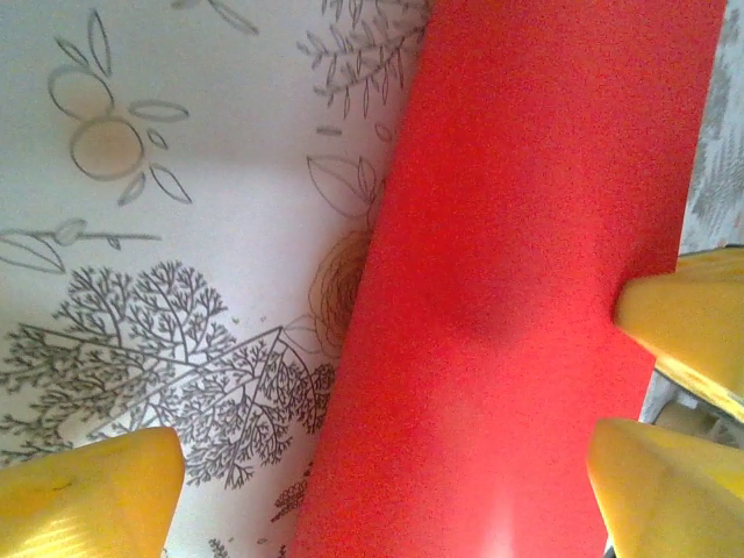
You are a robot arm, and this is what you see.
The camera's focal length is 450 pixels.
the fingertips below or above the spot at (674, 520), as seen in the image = Above
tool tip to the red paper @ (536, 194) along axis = 4.8 cm
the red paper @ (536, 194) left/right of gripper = Right
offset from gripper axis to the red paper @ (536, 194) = Right 4.0 cm, then up 4.0 cm
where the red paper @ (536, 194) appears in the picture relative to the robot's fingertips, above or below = Above
